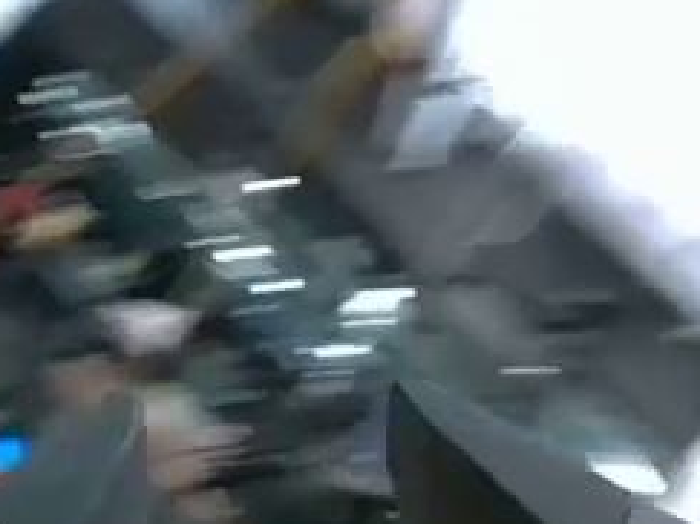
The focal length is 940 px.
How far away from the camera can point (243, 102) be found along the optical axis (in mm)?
3774

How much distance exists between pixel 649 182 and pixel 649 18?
575mm

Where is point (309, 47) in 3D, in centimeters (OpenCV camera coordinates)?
(-17.2, -85.2, 373.9)

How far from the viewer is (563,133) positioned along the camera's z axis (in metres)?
3.522

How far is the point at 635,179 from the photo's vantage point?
3.535m

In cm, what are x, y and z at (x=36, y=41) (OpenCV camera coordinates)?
(-132.7, -93.6, 378.6)

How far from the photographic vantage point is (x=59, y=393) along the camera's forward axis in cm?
199.6

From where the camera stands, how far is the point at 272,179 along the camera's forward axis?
12.409 feet

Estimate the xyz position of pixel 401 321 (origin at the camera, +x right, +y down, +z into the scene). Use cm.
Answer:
(18.3, 22.9, 372.5)

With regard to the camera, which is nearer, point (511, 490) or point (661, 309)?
point (511, 490)

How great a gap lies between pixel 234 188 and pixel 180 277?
43.0cm

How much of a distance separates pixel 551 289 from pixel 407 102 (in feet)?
2.979

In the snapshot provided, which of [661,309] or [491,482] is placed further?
[661,309]

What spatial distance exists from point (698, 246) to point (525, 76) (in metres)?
0.853

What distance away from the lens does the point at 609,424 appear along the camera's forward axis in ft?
12.361

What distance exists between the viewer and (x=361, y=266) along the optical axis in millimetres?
3779

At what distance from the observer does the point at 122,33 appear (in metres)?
3.774

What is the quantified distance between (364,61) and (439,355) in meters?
1.180

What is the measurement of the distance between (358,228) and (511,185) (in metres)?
0.600

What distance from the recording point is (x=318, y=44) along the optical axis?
12.263 ft
